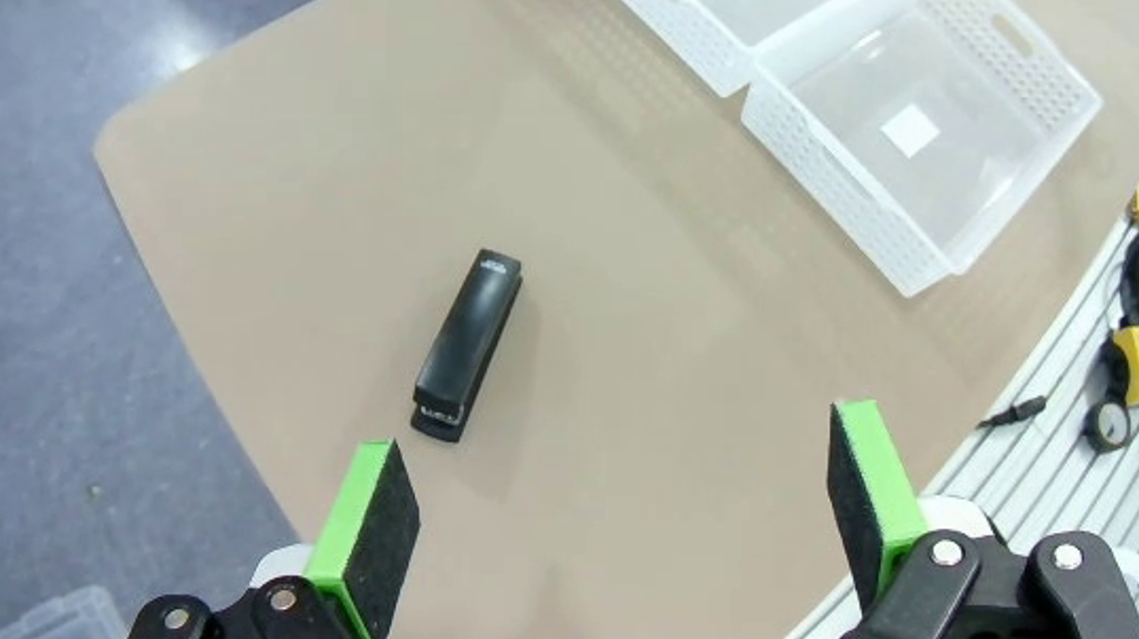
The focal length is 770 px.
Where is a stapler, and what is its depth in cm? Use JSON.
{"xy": [471, 343], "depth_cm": 44.5}
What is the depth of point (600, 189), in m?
0.555
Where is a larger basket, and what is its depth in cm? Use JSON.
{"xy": [854, 216], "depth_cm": 53.2}
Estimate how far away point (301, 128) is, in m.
0.559
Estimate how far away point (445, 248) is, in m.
0.524
